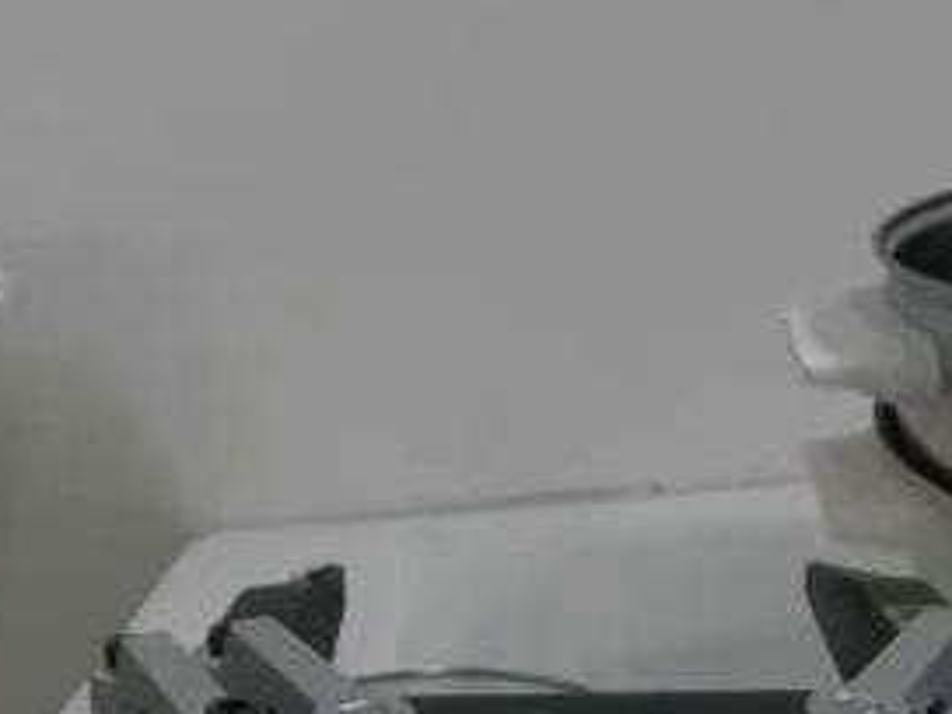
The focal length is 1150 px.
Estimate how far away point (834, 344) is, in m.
0.405
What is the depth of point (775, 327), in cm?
74.2
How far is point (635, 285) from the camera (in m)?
0.741
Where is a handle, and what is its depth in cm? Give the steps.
Location: (862, 351)
Edges: (805, 374), (921, 334)
Apparent size = √((921 - 805)² + (374 - 334)²) = 123 px
Real size ≈ 4.1 cm
Depth = focal length × real size / apparent size = 1150 × 4.1 / 123 = 38.3 cm
